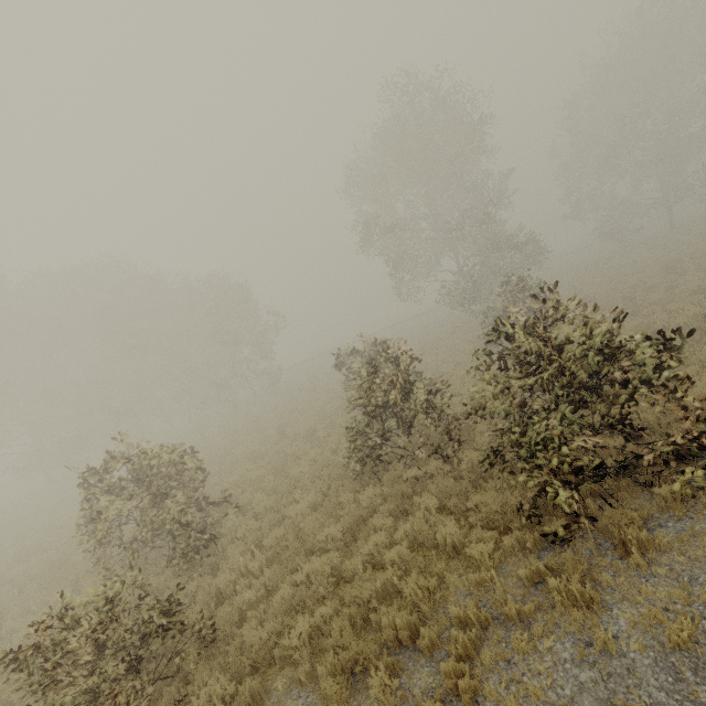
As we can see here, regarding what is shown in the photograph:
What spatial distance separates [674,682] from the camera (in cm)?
353

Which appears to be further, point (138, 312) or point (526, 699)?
point (138, 312)

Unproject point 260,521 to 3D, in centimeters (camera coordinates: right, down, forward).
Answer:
(-248, 453, 952)

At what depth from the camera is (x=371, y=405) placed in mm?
9102

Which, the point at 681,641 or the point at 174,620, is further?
the point at 174,620

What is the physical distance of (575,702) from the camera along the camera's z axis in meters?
3.68

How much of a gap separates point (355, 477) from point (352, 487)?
0.75 meters

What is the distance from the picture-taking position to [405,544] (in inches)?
260

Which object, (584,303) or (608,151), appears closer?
(584,303)

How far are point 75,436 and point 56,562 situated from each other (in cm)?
1913

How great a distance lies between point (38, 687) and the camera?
4.71 metres

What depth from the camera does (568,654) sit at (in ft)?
13.5

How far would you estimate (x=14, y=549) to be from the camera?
15.8 meters

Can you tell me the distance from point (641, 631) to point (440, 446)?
5280mm

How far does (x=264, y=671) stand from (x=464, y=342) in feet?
63.1

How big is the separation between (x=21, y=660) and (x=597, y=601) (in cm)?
765

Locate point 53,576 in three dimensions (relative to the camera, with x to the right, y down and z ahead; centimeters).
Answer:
(-1001, 747, 1180)

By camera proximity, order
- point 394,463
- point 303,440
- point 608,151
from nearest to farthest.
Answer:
point 394,463 < point 303,440 < point 608,151

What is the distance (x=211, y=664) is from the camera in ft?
18.5

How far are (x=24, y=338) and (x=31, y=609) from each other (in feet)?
83.3

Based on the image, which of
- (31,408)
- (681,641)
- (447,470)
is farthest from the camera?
(31,408)

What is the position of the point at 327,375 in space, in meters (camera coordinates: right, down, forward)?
(-2.04, 1.78, 27.80)
